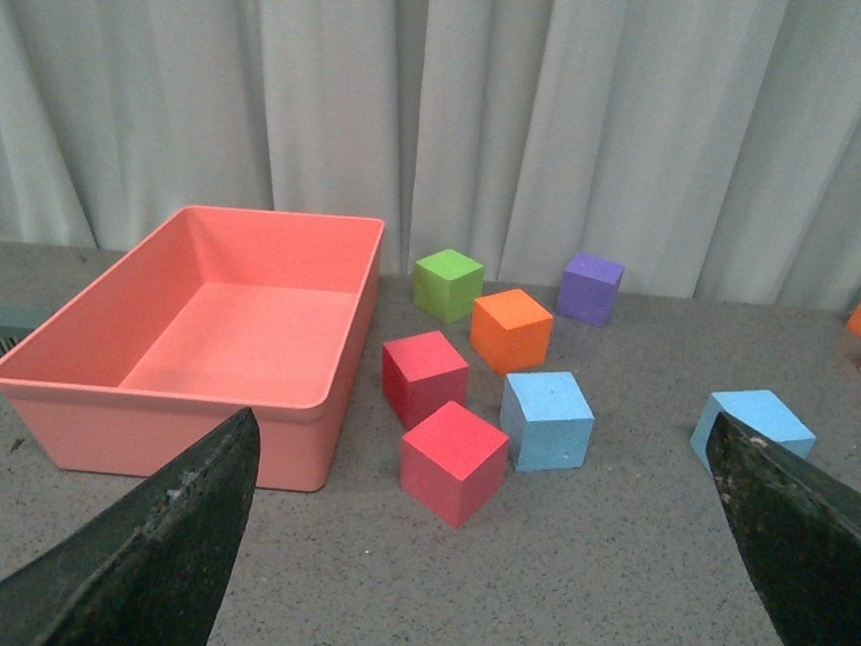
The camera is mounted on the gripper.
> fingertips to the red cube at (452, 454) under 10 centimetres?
No.
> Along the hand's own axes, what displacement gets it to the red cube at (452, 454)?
Right: 0.7 centimetres / down: 20.8 centimetres / forward: 21.7 centimetres.
